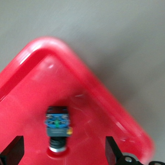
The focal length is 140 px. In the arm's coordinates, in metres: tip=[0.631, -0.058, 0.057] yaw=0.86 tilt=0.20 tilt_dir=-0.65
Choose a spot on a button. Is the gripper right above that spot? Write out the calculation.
Button: at (57, 127)
Spot straight below the gripper: (66, 122)
Error right in the image ≈ -0.013 m
Error up in the image ≈ -0.008 m
Image right, in the arm's axes = (cos(yaw), sin(yaw)) = (cos(0.86), sin(0.86)) = (0.652, 0.758)
Image up, in the arm's axes = (-sin(yaw), cos(yaw)) = (-0.758, 0.652)
Move = error right × image right + error up × image up = -0.013 × (0.652, 0.758) + (-0.008) × (-0.758, 0.652) = (-0.002, -0.015) m
New position = tip + move = (0.631, -0.058) + (-0.002, -0.015) = (0.629, -0.073) m
Distance to move = √((-0.002)² + (-0.015)²) = 0.015 m
Lined up (within 0.02 m)? 0.015 < 0.02, so yes
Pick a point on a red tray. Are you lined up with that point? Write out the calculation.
Red tray: at (12, 118)
Spot straight below the gripper: (66, 122)
Error right in the image ≈ -0.090 m
Error up in the image ≈ -0.005 m (measured in the arm's xy plane; from this camera angle, the point appears above the landing spot)
Image right, in the arm's axes = (cos(yaw), sin(yaw)) = (cos(0.86), sin(0.86)) = (0.652, 0.758)
Image up, in the arm's axes = (-sin(yaw), cos(yaw)) = (-0.758, 0.652)
Move = error right × image right + error up × image up = -0.090 × (0.652, 0.758) + (-0.005) × (-0.758, 0.652) = (-0.055, -0.071) m
New position = tip + move = (0.631, -0.058) + (-0.055, -0.071) = (0.576, -0.129) m
Distance to move = √((-0.055)² + (-0.071)²) = 0.090 m
Lined up (within 0.02 m)? 0.090 ≥ 0.02, so no
